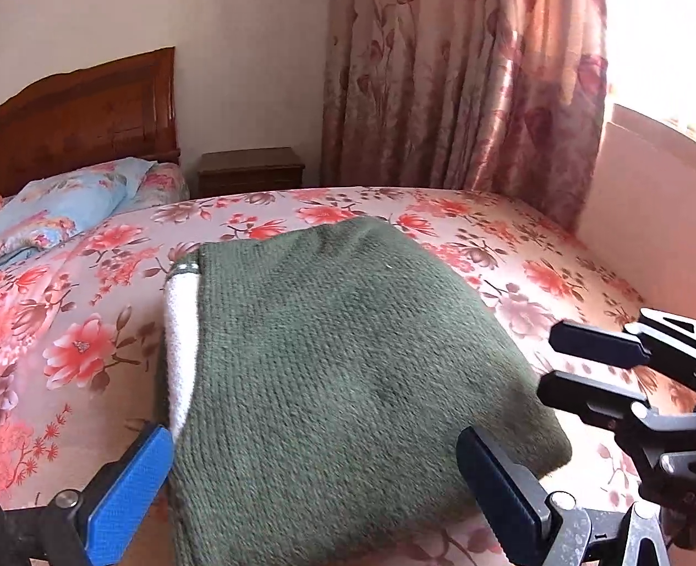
What distance separates the folded dark green knitted sweater at (333, 373) from the camera? (in millimeters)
152 millimeters
